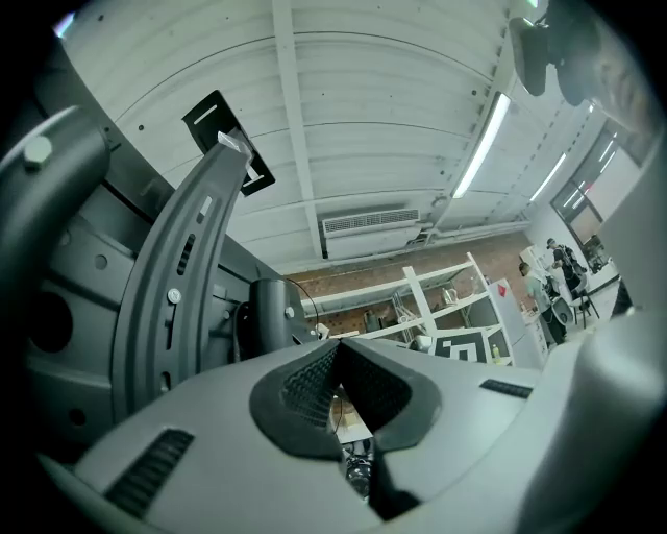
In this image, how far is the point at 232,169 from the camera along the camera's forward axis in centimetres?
19.4

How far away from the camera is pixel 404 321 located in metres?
1.391

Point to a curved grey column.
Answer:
[172, 283]

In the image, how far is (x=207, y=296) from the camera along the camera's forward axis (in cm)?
12.1

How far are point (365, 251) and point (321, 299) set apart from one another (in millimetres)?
1081

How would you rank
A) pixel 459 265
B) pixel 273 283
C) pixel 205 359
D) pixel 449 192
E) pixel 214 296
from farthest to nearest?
pixel 449 192 → pixel 459 265 → pixel 273 283 → pixel 214 296 → pixel 205 359

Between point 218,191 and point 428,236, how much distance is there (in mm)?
2531

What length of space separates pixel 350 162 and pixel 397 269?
5.458ft

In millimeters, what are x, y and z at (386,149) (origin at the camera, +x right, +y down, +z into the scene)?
(481, -1103, 1277)

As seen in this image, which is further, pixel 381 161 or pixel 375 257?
pixel 375 257

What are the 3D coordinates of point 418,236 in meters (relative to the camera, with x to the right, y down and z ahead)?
(1.283, -0.430, 2.260)

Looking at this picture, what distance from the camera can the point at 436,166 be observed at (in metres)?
1.478

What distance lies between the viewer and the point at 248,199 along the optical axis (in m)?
1.453

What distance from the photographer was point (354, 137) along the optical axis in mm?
1141

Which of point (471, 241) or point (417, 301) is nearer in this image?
point (417, 301)

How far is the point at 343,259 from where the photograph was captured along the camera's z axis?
2.224 m

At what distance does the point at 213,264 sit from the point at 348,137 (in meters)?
1.498

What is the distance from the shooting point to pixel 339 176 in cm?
146.6
